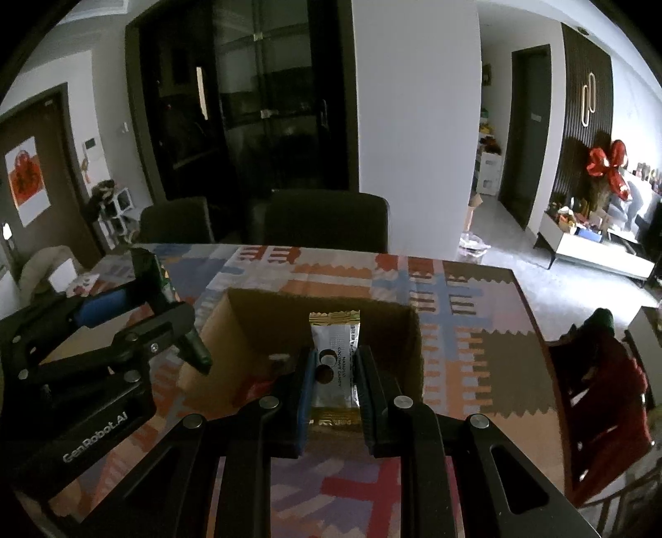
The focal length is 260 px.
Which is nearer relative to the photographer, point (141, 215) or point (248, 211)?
point (141, 215)

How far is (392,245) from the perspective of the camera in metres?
1.481

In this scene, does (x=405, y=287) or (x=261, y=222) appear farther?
(x=261, y=222)

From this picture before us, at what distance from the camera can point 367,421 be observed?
0.252 ft

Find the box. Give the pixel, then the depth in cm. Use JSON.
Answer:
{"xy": [248, 330], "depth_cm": 35.1}

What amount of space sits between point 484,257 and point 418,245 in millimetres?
853

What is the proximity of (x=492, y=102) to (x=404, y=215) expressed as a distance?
3018mm

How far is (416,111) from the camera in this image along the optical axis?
956mm

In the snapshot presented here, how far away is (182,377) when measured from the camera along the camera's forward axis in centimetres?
21.3

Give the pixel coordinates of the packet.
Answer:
(153, 269)

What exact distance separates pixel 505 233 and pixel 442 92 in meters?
1.825

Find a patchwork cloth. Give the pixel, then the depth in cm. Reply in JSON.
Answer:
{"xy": [454, 290], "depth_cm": 50.5}

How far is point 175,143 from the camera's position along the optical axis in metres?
1.385

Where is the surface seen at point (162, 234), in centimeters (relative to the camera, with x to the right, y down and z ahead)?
(-65.7, -19.3, 80.0)

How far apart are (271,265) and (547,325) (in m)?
1.752

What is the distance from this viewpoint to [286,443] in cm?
6.4

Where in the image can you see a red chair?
(604,392)

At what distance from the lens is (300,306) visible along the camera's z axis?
299 millimetres

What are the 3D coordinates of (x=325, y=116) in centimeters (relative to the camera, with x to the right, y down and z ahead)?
(-4.8, -88.4, 112.4)

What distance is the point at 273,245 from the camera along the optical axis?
73.9 centimetres

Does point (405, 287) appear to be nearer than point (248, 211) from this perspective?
Yes
